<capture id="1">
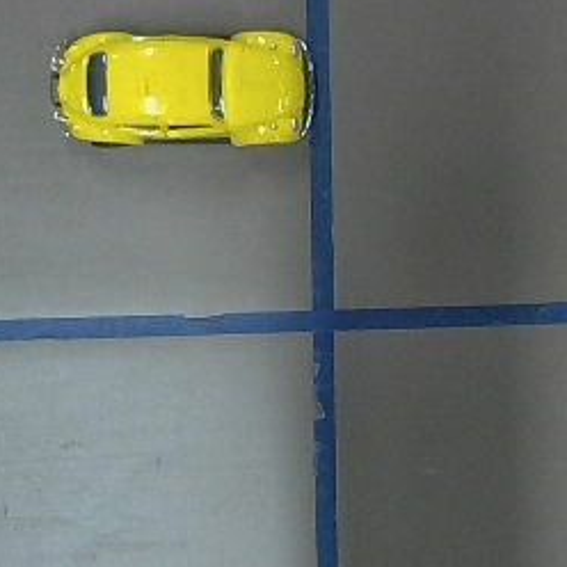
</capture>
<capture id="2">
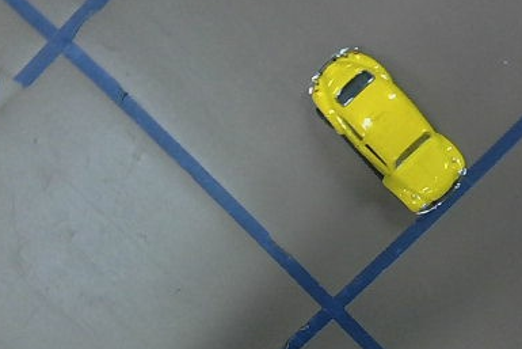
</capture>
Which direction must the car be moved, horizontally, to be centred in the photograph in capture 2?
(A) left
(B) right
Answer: A
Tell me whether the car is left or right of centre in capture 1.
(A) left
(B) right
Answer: A
